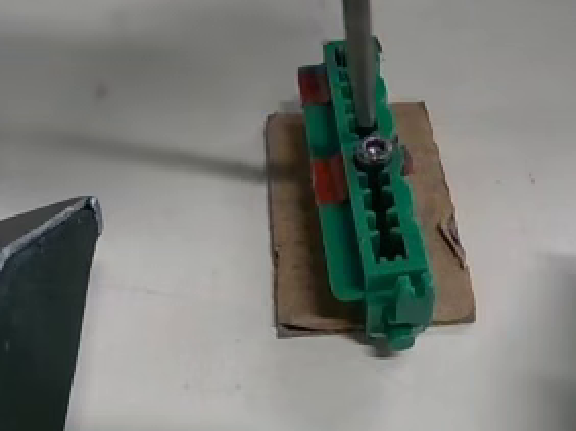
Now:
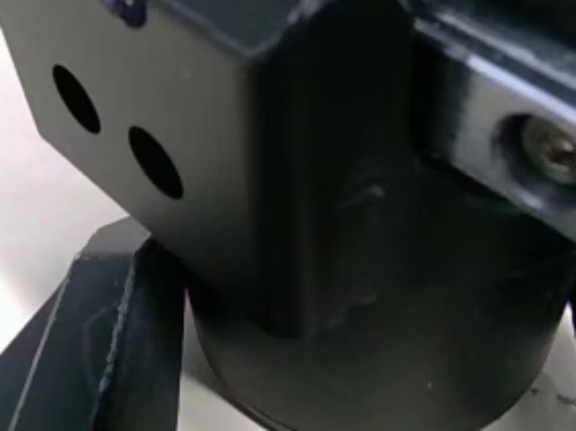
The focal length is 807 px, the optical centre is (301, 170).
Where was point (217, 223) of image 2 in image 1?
out of view
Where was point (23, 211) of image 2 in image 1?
out of view
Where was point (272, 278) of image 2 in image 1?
out of view
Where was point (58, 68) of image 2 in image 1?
out of view
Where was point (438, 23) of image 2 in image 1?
out of view
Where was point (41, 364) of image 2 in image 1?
on the gripper
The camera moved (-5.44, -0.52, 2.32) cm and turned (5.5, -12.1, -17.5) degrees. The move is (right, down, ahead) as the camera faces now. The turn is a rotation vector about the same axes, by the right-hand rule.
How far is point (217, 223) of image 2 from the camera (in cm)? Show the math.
Same point in image 1: out of view, so can't triangulate
Depth ~ 5.7 cm
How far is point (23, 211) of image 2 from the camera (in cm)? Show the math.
Same point in image 1: out of view, so can't triangulate
Depth ~ 11.1 cm
